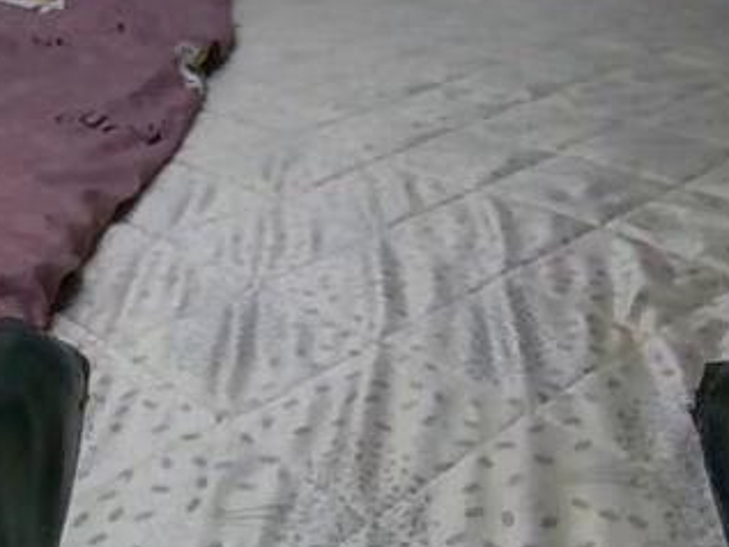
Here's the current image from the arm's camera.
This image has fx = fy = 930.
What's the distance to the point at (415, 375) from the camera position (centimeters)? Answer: Somewhere near 45.6 cm.
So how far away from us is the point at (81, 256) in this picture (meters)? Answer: Roughly 0.569 m.
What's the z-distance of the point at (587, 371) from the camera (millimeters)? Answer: Close to 459 mm.
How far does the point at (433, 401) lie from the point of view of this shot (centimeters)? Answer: Depth: 43.8 cm.
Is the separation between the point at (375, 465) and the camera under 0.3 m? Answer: no
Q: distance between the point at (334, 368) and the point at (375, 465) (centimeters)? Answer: I get 7.8 cm.
